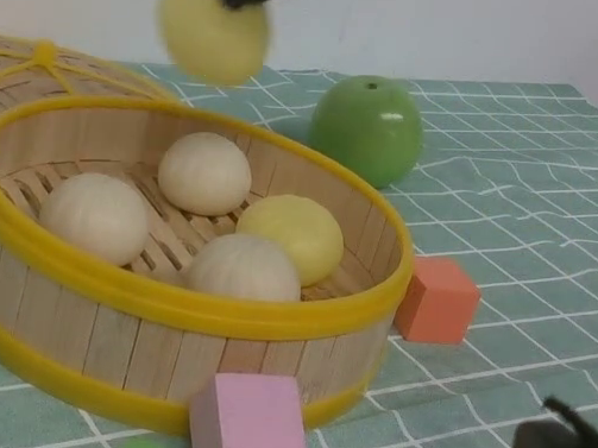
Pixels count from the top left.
The picture puts the spot at (379, 146) at a depth of 72.8 cm.
The picture puts the pale yellow bun seen at (213, 38) at a depth of 51.0 cm.
The picture puts the spot at (38, 346) at a depth of 43.2 cm.
